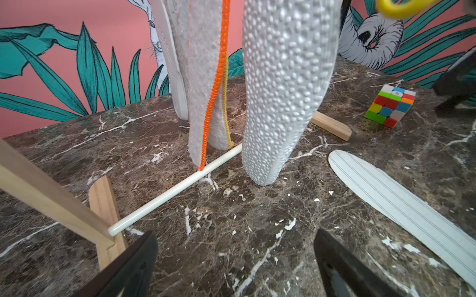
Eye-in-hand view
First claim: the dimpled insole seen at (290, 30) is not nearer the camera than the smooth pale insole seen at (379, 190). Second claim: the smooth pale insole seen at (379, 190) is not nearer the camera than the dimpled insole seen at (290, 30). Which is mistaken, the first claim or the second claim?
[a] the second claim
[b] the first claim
b
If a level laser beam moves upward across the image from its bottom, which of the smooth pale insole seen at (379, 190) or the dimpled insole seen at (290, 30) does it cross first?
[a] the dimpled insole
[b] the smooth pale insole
b
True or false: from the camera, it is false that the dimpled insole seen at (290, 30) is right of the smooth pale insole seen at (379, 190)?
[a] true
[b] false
a
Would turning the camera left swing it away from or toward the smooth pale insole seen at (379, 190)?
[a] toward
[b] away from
b
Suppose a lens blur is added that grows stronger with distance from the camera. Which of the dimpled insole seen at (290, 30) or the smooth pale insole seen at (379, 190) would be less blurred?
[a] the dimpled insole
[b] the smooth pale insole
a
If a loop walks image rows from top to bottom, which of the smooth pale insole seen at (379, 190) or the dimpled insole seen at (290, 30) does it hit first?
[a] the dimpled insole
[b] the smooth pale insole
a
